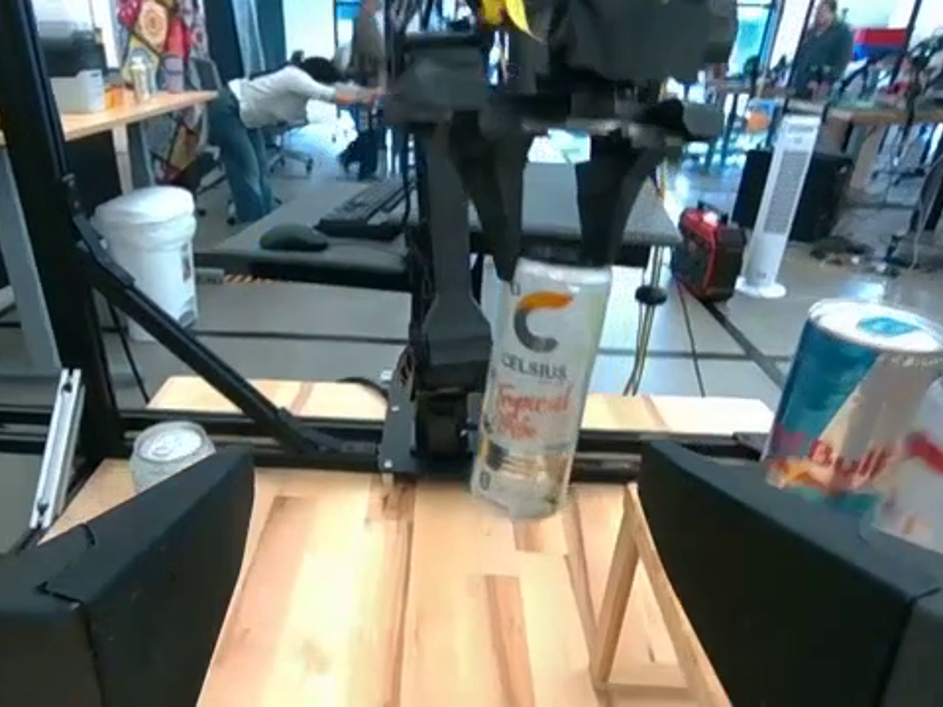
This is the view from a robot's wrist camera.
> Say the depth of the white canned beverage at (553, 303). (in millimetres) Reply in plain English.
337mm, roughly.
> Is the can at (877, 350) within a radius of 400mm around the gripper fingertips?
yep
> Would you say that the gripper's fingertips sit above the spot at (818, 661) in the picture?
Yep.
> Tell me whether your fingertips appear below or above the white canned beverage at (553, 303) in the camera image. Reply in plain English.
The fingertips appear below the white canned beverage at (553, 303) in the camera image.
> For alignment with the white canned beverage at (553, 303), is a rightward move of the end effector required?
yep
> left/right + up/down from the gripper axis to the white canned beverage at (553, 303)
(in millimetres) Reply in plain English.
It's 73mm to the right and 36mm down in the gripper's frame.
